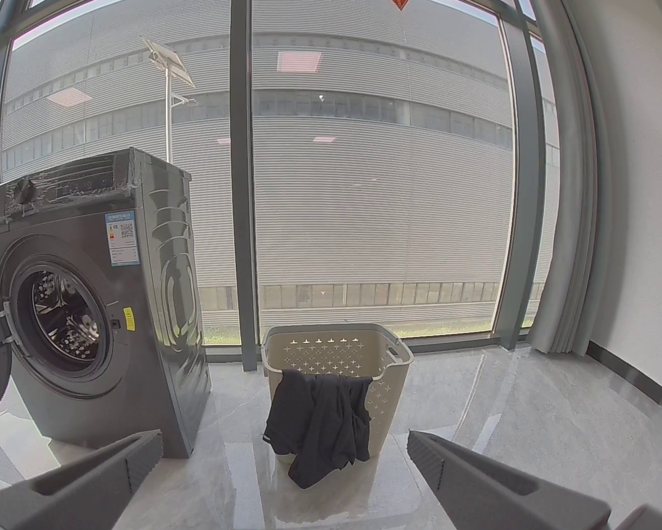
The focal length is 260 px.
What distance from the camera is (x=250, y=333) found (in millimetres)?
1061

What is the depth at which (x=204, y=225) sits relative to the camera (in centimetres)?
105.0

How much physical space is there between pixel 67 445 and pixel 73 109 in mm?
1465

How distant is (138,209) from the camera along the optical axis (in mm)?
430

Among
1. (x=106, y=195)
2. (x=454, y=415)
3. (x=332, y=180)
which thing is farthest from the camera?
(x=332, y=180)

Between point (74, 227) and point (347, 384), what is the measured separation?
2.313 ft

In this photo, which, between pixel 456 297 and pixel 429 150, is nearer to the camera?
pixel 429 150

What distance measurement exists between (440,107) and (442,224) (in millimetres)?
571

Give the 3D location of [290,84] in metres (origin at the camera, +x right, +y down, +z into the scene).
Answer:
(-0.139, -0.769, 0.998)

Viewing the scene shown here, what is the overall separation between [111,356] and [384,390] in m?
0.686

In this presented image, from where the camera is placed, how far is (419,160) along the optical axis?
1222mm

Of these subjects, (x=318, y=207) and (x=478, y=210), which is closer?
(x=318, y=207)

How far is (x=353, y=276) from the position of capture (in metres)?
1.264

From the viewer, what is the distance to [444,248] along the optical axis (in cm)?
134.8

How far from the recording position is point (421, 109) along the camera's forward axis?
1.167m

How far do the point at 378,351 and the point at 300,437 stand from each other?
38.3cm

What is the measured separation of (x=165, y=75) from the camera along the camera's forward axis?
2.885ft

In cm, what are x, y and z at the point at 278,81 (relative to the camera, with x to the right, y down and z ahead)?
(-18.7, -78.0, 98.2)

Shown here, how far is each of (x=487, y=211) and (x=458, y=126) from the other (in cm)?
47.1

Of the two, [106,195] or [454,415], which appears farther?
[454,415]

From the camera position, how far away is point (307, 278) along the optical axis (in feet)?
3.984

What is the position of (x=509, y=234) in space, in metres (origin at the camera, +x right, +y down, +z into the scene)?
(1.053, -0.201, 1.439)

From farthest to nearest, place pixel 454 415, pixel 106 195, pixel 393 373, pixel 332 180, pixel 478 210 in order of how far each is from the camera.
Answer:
pixel 478 210
pixel 332 180
pixel 454 415
pixel 393 373
pixel 106 195
